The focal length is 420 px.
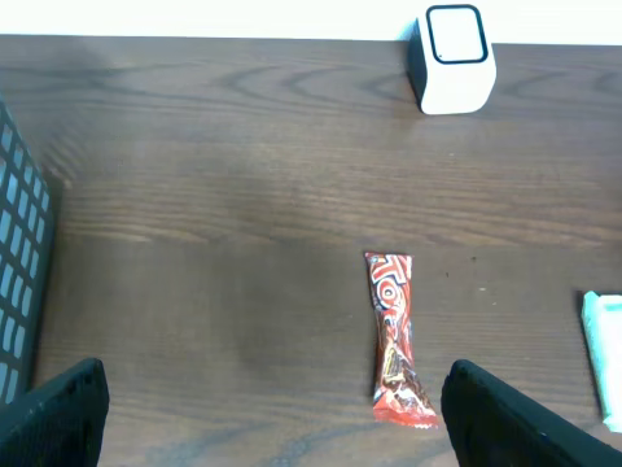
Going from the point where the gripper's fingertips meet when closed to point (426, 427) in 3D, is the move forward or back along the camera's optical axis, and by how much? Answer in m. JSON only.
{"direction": "forward", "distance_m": 0.288}

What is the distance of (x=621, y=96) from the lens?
62.3 centimetres

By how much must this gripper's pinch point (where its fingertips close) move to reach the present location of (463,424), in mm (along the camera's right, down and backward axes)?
(41, 5, 5)

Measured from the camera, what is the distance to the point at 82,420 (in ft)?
0.265

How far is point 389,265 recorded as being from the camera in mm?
428

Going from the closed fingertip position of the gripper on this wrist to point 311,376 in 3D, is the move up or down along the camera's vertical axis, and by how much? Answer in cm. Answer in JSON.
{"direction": "down", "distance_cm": 9.9}

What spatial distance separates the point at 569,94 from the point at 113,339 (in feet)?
2.181

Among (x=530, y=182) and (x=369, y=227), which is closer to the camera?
(x=369, y=227)

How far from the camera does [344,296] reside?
0.435m

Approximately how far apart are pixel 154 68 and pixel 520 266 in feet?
1.740

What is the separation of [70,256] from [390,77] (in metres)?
0.475

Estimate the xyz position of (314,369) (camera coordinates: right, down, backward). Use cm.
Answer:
(0.2, 12.7, -39.7)

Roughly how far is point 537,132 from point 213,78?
438mm

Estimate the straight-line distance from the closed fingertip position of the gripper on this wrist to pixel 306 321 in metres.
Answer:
0.328

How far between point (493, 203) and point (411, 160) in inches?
4.19

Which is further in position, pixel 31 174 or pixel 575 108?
pixel 575 108

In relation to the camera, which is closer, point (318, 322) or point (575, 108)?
point (318, 322)

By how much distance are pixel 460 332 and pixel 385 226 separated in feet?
0.442

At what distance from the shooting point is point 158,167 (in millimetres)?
492

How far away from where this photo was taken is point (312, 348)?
406mm

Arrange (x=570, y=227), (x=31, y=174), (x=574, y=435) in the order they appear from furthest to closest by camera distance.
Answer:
(x=570, y=227) → (x=31, y=174) → (x=574, y=435)

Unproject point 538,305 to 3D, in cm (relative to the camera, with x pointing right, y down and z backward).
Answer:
(23.2, 7.4, -45.2)

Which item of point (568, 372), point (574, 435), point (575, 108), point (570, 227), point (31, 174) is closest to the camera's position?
point (574, 435)

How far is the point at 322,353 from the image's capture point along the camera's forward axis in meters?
0.404

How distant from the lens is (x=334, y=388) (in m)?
0.390

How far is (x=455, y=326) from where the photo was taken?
0.432 m

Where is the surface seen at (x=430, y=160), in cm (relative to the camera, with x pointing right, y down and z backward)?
(14.6, -9.1, -53.5)
